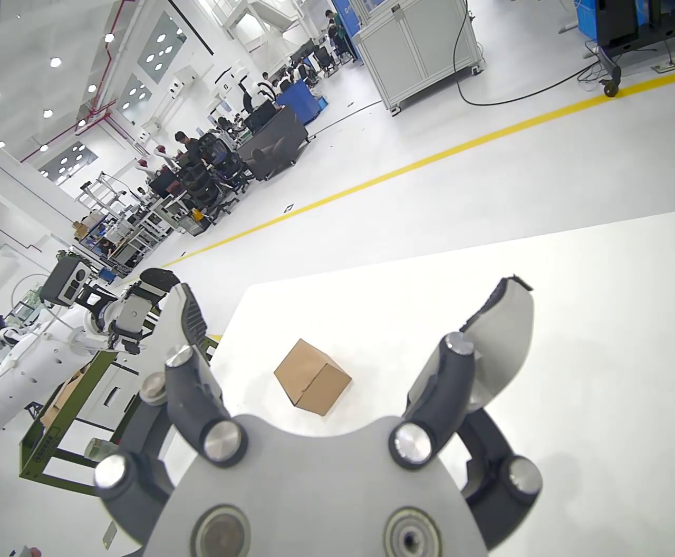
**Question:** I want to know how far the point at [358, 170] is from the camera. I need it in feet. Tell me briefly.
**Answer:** About 8.1 ft from the camera.

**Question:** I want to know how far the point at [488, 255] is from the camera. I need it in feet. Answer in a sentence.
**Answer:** It's about 1.4 ft away.

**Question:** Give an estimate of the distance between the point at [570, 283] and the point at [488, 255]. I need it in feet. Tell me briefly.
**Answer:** ~0.4 ft

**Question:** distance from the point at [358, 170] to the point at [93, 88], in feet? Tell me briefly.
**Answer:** Just about 20.3 ft.

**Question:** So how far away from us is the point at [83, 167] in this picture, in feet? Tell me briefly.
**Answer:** Close to 16.0 ft.

